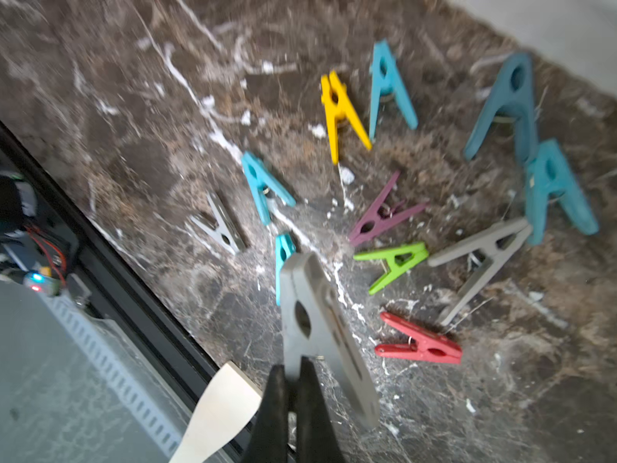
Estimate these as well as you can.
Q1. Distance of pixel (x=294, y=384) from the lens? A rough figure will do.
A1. 3 in

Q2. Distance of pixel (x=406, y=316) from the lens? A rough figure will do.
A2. 8 in

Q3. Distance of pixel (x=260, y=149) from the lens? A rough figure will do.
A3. 8 in

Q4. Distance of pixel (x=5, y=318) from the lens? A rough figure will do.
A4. 13 in

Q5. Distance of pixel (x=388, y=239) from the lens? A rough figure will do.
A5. 8 in

